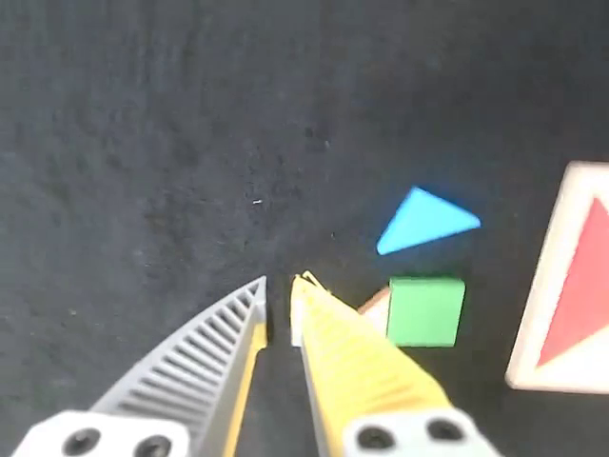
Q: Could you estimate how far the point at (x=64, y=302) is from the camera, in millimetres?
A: Depth: 217 millimetres.
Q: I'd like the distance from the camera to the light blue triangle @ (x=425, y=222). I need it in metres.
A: It's 0.193 metres away.
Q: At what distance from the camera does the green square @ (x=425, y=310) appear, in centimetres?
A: The camera is 20.9 centimetres from the green square @ (x=425, y=310).
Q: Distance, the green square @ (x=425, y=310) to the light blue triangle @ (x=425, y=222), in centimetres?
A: It comes to 4.6 centimetres.
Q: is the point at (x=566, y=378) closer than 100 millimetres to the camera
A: no
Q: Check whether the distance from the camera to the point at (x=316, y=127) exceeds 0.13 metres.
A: yes
